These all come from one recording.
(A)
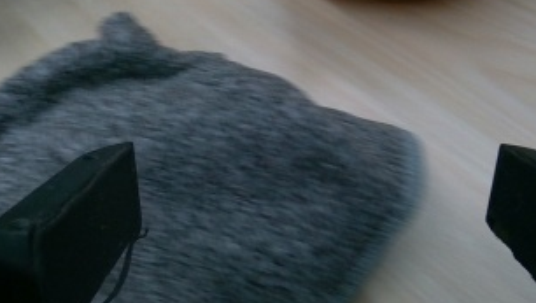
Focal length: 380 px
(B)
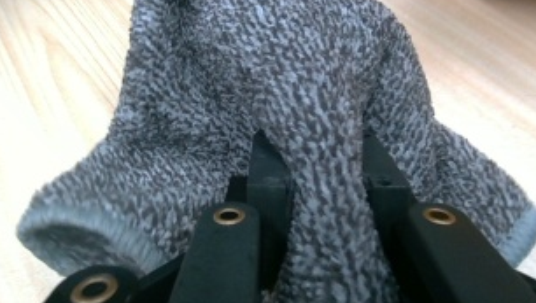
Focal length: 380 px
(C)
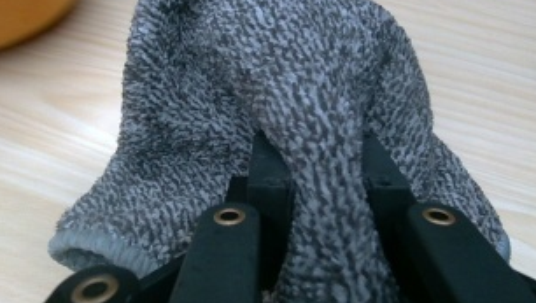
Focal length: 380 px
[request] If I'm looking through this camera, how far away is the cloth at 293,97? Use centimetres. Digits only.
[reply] 8.8
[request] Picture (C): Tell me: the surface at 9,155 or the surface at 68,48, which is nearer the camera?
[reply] surface at 9,155
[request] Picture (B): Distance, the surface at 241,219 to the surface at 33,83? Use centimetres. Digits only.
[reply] 13.4
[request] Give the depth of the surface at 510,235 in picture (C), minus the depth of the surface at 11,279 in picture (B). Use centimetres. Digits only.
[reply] 6.4
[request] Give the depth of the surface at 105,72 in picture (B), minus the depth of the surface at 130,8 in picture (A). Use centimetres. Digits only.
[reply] -5.6
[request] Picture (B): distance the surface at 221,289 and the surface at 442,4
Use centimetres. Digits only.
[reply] 16.2
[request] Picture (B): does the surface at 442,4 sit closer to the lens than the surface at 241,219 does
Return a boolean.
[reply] false
